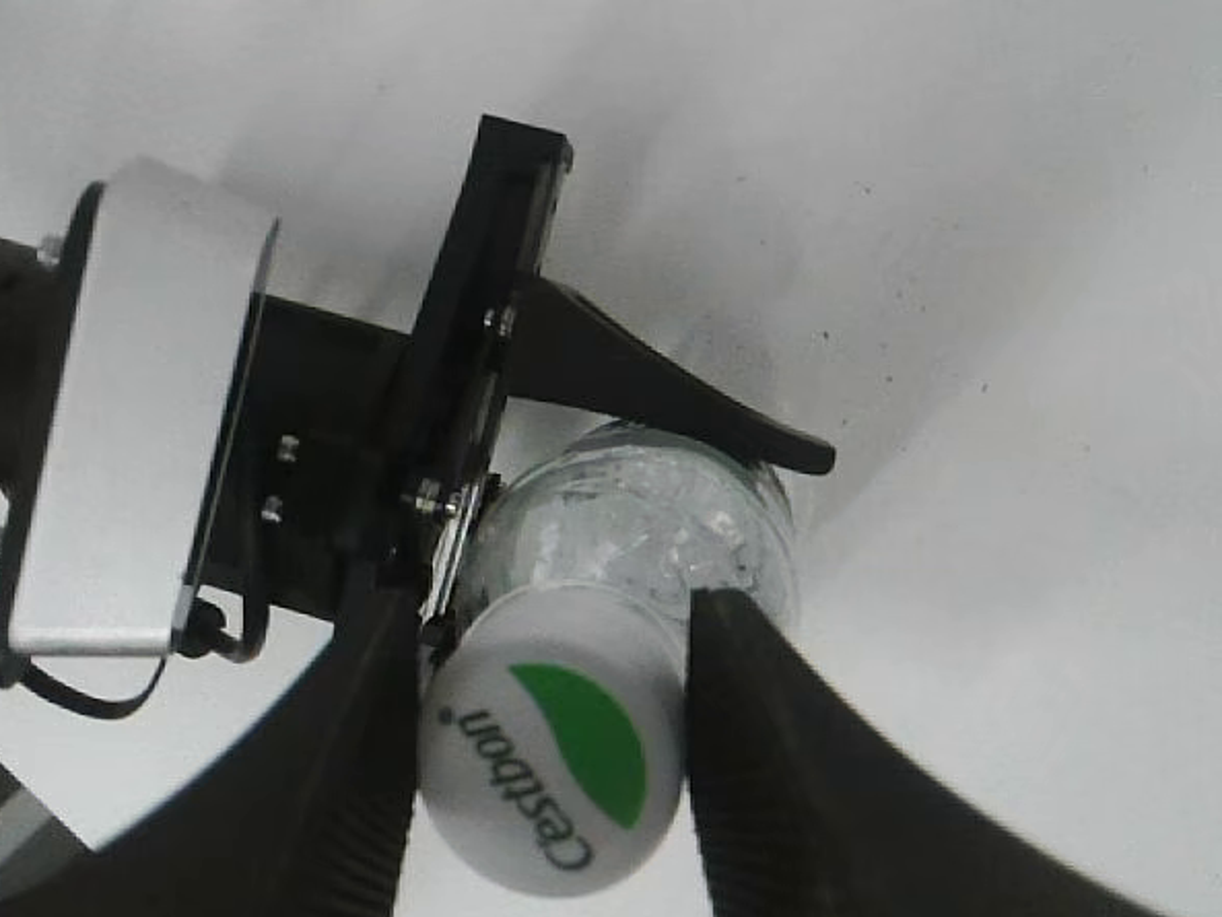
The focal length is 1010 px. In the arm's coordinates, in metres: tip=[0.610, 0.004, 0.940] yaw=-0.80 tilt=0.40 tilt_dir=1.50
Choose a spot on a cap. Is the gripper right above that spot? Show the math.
Cap: pixel (553, 769)
Spot straight below the gripper: (557, 668)
Gap right in the picture ≈ 0.004 m
Gap up in the picture ≈ -0.006 m
Picture right, in the arm's axes = (cos(yaw), sin(yaw)) = (cos(-0.80), sin(-0.80)) = (0.697, -0.717)
Picture up, in the arm's axes = (-sin(yaw), cos(yaw)) = (0.717, 0.697)
Move = gap right · picture right + gap up · picture up = 0.004 · (0.697, -0.717) + (-0.006) · (0.717, 0.697) = (-0.002, -0.007) m
Target = tip + move = (0.610, 0.004) + (-0.002, -0.007) = (0.608, -0.003) m
Distance to move = √((-0.002)² + (-0.007)²) = 0.007 m
Lined up (within 0.02 m)? 0.007 < 0.02, so yes
